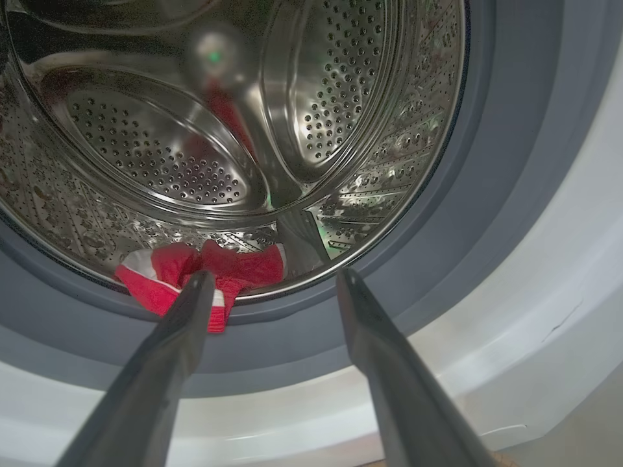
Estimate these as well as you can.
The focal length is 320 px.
From the viewpoint of this photo, the surface at (195, 442) is 20.6 cm away.
The range from the camera to the surface at (207, 410) is 21.7 cm.
From the viewpoint of this photo, the surface at (553, 361) is 19.9 cm away.
The depth of the surface at (527, 360) is 19.9 cm.
The surface at (480, 367) appears at a camera distance of 20.5 cm.
Between the surface at (84, 323) and the surface at (38, 447), the one that lies farther from the camera is the surface at (84, 323).
The distance separating the surface at (527, 360) and the surface at (553, 361) is roughly 1.5 cm.
In the real scene, the surface at (38, 447) and the surface at (207, 410) are separated by 10.1 cm, point to point.
